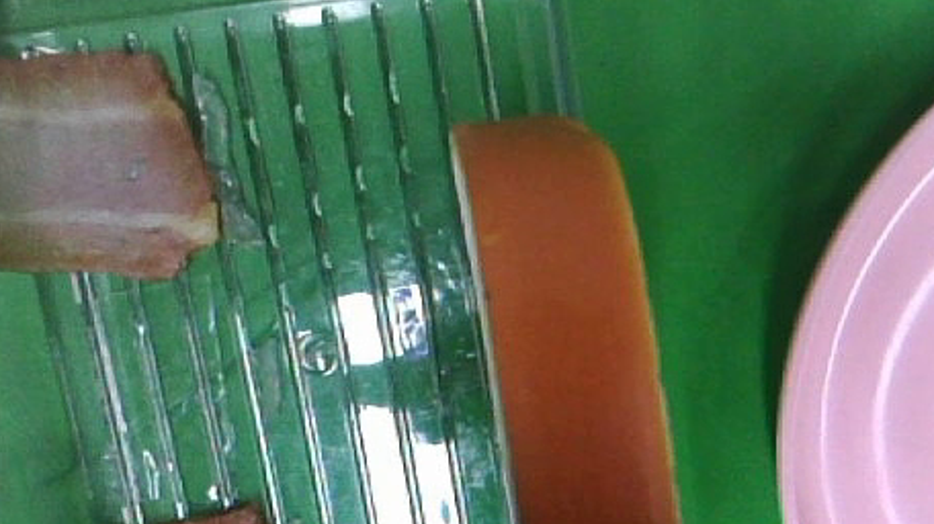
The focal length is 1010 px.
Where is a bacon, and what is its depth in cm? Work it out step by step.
Pixel: (87, 179)
Edges: (90, 54), (90, 269)
Apparent size = 269 - 54 = 215 px
Physical size ~ 4.7 cm
Depth = focal length * physical size / apparent size = 1010 * 4.7 / 215 = 22.1 cm
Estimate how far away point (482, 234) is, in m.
0.114
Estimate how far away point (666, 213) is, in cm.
24.5
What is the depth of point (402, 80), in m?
0.234
